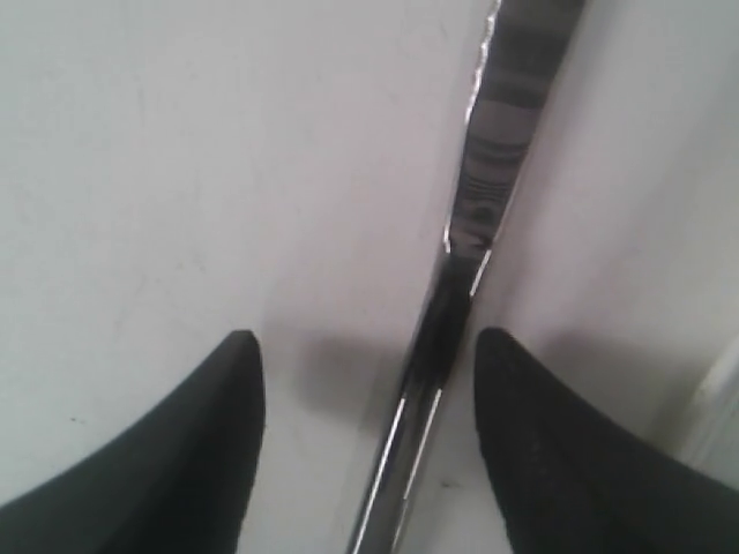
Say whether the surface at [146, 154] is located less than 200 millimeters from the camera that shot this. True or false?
true
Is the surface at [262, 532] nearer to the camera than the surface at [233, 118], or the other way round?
surface at [233, 118]
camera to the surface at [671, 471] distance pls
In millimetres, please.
78
